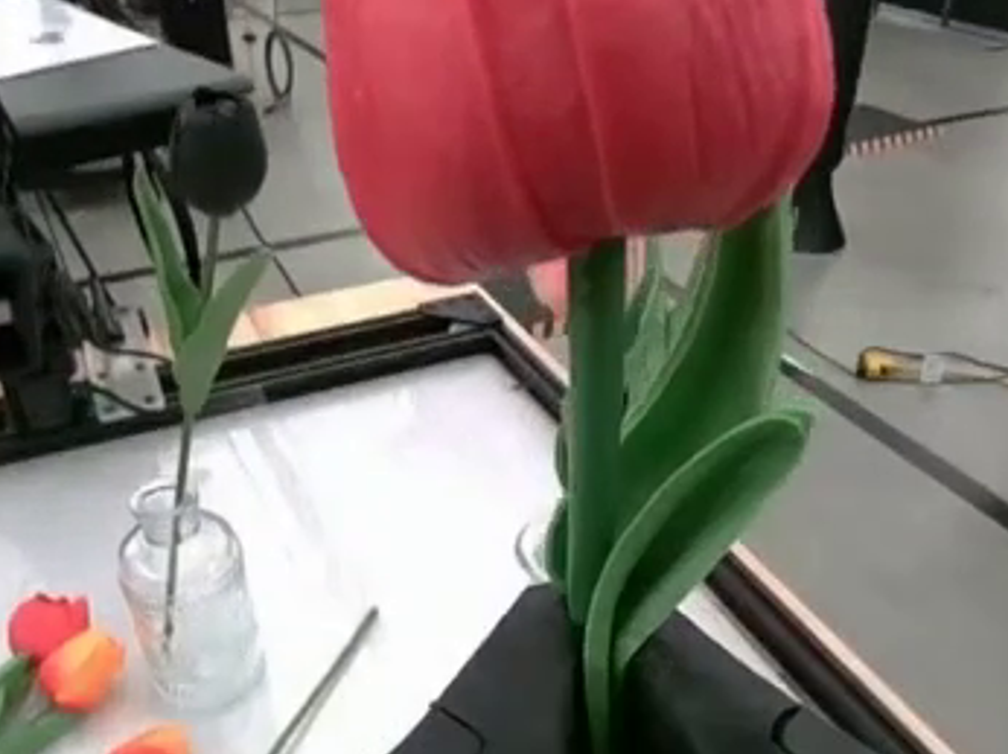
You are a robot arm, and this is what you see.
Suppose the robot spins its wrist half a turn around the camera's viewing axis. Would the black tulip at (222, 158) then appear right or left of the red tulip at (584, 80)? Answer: Right.
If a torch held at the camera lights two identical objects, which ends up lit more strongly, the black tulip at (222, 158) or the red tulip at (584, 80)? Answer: The red tulip.
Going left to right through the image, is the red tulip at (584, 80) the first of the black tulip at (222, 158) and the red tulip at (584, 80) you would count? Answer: No.
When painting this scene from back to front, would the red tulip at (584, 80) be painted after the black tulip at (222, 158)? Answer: Yes.
